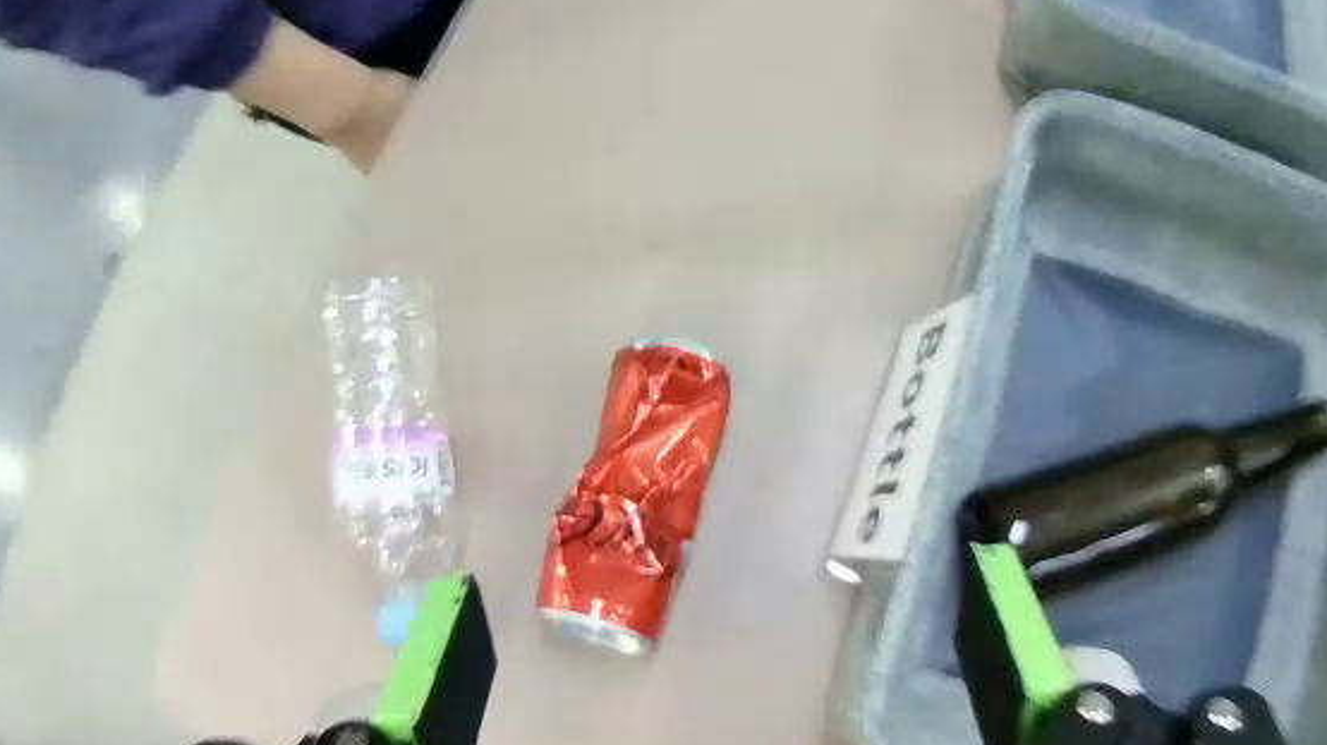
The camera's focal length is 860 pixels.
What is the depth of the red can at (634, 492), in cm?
36.6
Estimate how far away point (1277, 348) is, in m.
0.344
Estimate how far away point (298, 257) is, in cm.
157.0
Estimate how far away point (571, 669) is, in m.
0.369
